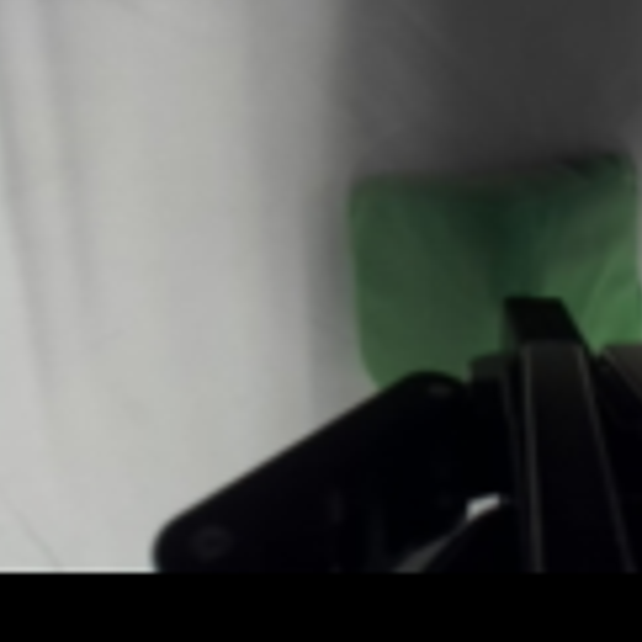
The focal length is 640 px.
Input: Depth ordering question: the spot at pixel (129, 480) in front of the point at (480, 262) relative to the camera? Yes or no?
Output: no
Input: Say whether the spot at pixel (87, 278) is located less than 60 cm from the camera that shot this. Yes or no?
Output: yes
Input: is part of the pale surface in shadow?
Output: yes, it is
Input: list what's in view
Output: green cloth-like item, black gripper, pale surface
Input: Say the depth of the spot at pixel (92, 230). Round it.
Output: Somewhere near 24 cm.
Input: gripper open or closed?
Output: can't tell, the fingers are partly out of frame
